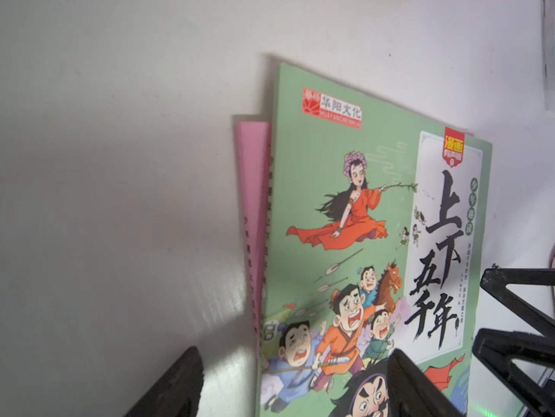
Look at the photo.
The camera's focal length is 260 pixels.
Okay, the surface at 354,258 versus the surface at 117,148: which one's closer to the camera? Format: JSON
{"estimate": "surface at 117,148"}
Which of the two, the surface at 378,322 or the surface at 128,167, is further from the camera? Format: JSON
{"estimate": "surface at 378,322"}
What's the z-distance of the surface at 344,92 from the camera? Report lengths in millimetres. Format: JSON
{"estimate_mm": 114}
